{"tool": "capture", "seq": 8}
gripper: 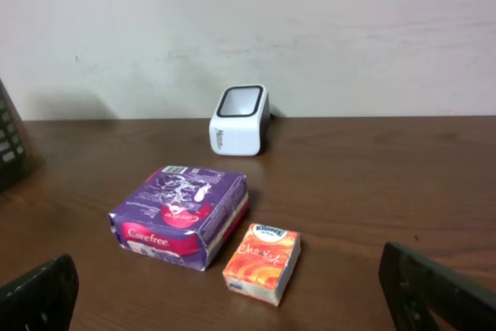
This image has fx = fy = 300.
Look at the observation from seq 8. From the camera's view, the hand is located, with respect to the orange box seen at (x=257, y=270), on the left.
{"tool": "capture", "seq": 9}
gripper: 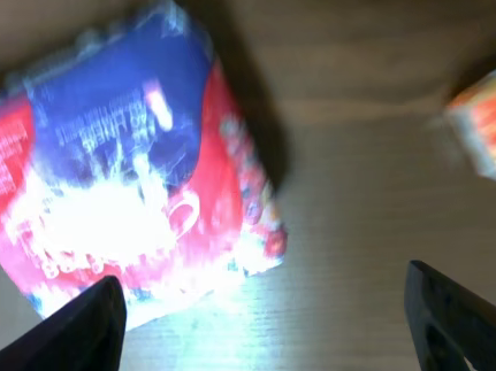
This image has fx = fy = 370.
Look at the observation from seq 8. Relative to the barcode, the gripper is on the right.
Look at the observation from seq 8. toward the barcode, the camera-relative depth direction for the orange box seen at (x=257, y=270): farther
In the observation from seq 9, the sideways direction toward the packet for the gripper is left.
